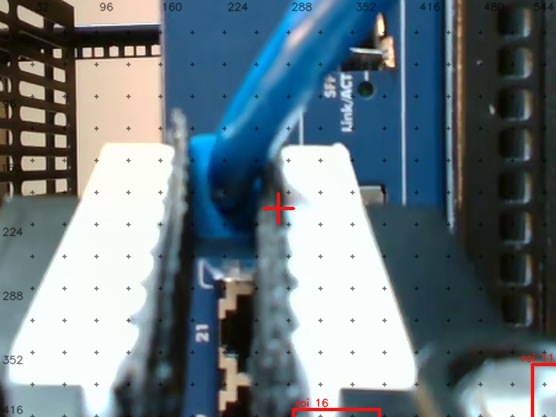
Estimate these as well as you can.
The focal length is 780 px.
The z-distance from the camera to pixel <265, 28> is 12.4 centimeters.
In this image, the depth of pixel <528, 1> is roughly 11.0 centimeters.
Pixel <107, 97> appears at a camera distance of 217.4 centimeters.
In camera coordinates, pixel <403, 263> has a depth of 8.3 centimeters.
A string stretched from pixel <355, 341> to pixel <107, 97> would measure 218.3 centimeters.
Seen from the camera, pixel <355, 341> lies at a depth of 7.0 centimeters.
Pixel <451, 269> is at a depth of 8.3 centimeters.
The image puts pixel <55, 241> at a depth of 8.4 centimeters.
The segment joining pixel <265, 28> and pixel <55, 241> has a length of 5.5 centimeters.
